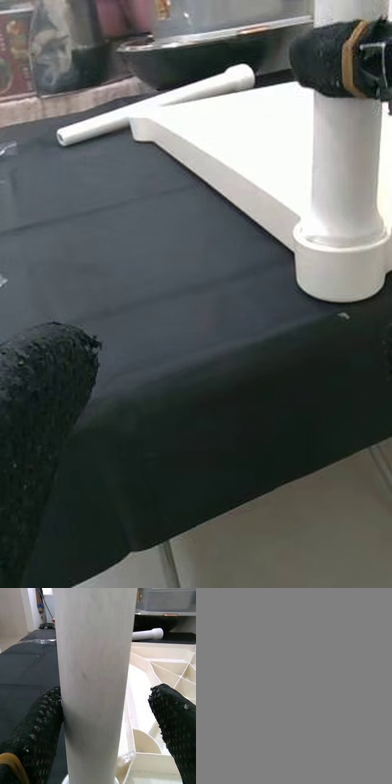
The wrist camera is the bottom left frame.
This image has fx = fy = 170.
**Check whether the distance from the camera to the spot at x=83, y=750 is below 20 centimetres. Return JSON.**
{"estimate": true}

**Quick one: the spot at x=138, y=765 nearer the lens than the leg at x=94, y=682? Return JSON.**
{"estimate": false}

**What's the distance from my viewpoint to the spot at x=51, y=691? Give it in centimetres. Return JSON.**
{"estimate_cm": 8.8}

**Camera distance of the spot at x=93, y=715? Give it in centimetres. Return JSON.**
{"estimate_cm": 7.8}

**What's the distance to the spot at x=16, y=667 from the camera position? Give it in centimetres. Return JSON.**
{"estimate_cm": 45.5}

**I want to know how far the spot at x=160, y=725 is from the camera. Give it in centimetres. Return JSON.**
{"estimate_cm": 8.8}

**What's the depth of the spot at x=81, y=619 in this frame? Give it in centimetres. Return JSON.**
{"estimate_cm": 6.0}

